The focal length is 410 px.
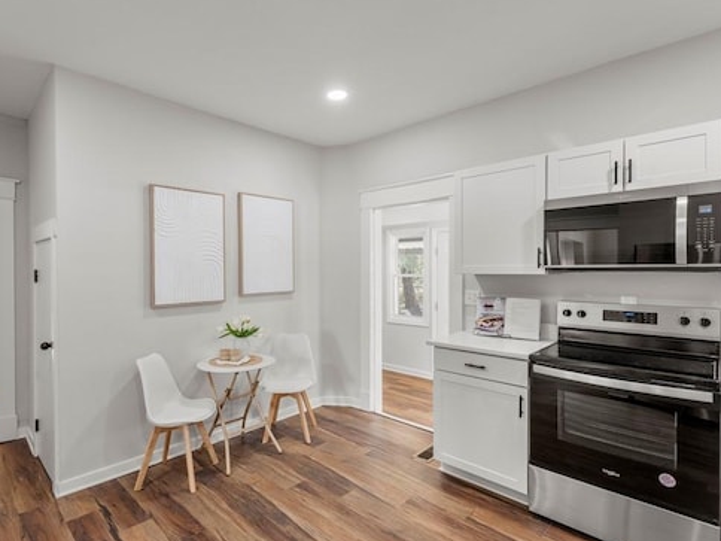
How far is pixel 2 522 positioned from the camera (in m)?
2.16

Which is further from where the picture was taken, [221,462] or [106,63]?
[221,462]

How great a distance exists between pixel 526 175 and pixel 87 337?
124 inches

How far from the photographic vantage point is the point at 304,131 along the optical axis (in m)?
3.89

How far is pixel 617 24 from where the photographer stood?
237 cm

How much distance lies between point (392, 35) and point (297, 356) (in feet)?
8.86

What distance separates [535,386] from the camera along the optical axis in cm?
247

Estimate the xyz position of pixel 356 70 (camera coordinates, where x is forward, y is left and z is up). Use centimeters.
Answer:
(275, 4, 134)

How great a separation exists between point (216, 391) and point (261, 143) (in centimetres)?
230

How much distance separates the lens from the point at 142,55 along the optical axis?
2411 millimetres

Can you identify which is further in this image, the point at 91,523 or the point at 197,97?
the point at 197,97

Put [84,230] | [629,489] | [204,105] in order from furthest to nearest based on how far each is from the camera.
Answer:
[204,105] → [84,230] → [629,489]

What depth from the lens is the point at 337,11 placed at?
210 cm

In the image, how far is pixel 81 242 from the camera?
2571 mm

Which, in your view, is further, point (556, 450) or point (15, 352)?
point (15, 352)

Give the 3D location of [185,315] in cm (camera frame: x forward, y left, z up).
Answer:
(317, 143, -36)

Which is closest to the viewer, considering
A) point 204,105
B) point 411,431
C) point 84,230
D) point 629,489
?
point 629,489

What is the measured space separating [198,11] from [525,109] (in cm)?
232

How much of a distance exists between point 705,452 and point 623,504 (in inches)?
18.3

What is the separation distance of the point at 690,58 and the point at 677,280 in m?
1.29

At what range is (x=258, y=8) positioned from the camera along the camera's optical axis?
2.03 metres

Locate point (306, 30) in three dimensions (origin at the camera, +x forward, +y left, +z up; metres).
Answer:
(2.25, 0.32, 1.33)

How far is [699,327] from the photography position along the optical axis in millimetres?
2497
